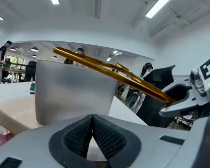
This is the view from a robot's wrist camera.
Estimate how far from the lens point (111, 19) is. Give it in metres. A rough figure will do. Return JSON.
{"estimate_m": 2.8}
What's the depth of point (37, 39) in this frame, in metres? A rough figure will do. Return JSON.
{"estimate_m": 2.3}
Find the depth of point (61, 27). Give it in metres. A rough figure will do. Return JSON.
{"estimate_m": 2.5}
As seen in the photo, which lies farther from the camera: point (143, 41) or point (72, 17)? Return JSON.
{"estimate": "point (143, 41)"}
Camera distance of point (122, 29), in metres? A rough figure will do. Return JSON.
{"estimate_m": 3.0}
